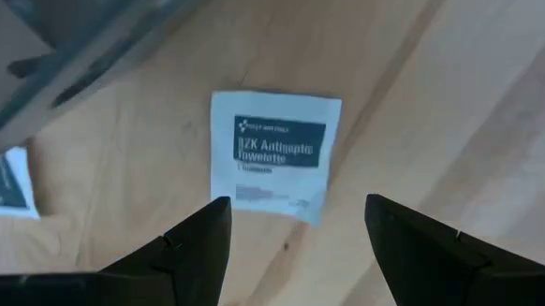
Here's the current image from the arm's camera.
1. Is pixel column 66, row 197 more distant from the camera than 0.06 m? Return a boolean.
true
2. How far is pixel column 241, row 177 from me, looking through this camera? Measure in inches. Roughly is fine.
Its depth is about 5 in.
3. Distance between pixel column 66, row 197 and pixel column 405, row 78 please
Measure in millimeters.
157 mm
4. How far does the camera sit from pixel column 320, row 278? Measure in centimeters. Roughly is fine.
That's 16 cm.
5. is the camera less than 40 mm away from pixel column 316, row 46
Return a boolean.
false
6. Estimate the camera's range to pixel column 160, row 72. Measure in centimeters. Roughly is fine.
11 cm, roughly.
